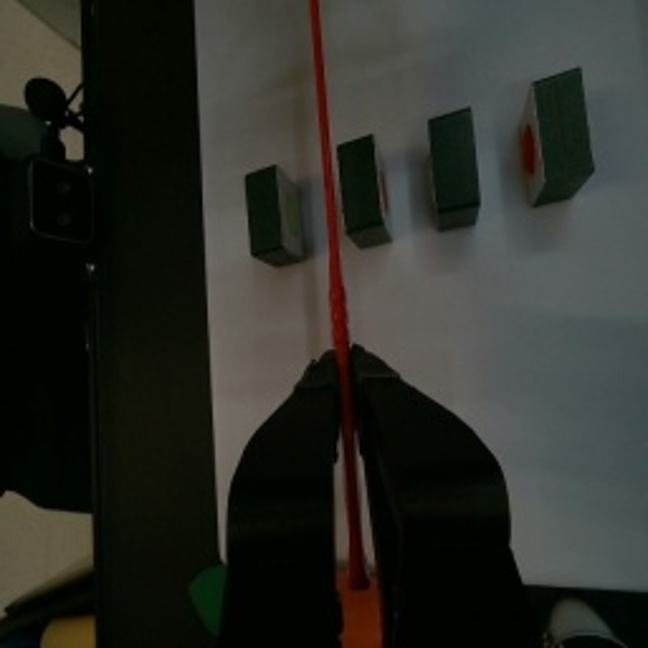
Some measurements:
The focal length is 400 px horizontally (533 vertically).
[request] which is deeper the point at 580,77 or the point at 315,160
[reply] The point at 315,160
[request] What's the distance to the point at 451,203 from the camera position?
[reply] About 7.6 in
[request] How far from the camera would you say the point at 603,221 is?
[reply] About 8.2 in
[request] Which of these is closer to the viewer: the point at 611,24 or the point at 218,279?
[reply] The point at 611,24
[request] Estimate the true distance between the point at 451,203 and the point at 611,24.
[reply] About 4.9 in
